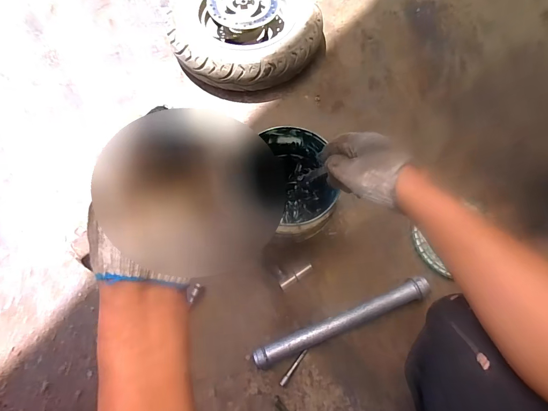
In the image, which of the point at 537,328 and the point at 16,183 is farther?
the point at 16,183

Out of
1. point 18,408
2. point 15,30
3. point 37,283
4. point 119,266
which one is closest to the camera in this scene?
point 119,266

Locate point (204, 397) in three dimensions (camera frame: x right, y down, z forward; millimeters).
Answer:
(-130, 359, 594)

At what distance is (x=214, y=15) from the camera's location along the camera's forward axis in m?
0.83

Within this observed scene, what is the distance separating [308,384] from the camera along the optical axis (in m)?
0.61

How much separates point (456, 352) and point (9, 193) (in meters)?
0.95

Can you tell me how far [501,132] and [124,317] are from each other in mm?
973

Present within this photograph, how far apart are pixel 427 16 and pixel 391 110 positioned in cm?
41.1

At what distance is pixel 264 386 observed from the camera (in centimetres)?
61.1

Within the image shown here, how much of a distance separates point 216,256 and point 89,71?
0.67 metres

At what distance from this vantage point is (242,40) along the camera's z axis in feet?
2.83

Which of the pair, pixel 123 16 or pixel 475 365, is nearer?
pixel 475 365

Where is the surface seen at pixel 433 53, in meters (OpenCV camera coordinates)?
(0.477, -0.453, 0.951)

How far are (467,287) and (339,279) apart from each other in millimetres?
385

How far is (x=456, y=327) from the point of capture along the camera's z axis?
1.137ft

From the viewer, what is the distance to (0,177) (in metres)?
0.77

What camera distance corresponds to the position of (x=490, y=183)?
33.99 inches

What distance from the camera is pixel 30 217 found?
0.74m

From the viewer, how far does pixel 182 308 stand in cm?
27.2

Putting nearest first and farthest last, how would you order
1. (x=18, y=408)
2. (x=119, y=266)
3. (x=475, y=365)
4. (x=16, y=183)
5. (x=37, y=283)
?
1. (x=119, y=266)
2. (x=475, y=365)
3. (x=18, y=408)
4. (x=37, y=283)
5. (x=16, y=183)

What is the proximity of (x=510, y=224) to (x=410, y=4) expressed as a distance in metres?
0.74

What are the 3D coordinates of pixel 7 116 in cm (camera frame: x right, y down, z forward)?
(-70.5, -23.6, 84.2)

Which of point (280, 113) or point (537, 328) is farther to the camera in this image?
point (280, 113)
